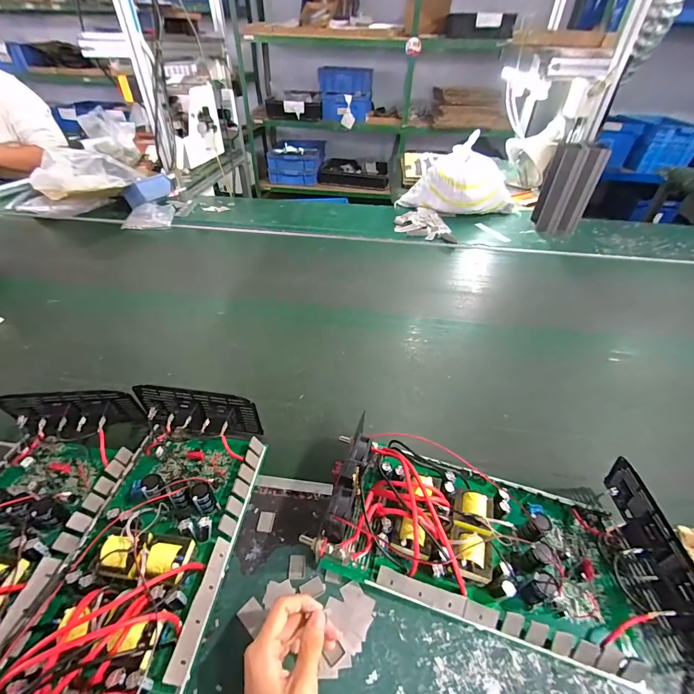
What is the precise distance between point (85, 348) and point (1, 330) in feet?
0.810

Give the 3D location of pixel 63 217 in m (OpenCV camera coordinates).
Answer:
(-0.929, -0.423, 1.147)

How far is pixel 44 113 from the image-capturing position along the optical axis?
1.438 metres

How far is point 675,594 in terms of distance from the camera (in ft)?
1.166

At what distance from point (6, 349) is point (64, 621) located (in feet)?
2.059

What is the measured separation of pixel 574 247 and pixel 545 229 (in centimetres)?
11.9

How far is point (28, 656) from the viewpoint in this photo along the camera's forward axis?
32.4 cm

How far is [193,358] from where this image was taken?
721mm

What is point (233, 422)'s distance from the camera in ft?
1.647

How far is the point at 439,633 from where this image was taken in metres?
0.369

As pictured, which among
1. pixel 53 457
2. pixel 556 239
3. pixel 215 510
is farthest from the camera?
pixel 556 239

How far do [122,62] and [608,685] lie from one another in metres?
1.883

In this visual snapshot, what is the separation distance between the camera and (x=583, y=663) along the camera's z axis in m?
0.350

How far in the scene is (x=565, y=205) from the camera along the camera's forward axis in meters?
1.079

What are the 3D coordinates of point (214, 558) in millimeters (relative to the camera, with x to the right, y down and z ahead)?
(-152, 244, 403)

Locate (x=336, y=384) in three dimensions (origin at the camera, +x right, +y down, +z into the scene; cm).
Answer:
(-2.1, 7.6, 70.7)

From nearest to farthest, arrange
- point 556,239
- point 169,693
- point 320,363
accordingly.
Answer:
point 169,693
point 320,363
point 556,239

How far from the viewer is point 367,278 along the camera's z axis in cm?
104.9

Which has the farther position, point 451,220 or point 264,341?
point 451,220

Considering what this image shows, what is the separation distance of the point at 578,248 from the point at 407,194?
584mm

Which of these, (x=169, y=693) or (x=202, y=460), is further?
(x=202, y=460)

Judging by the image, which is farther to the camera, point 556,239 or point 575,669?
point 556,239

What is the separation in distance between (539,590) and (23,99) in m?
2.203
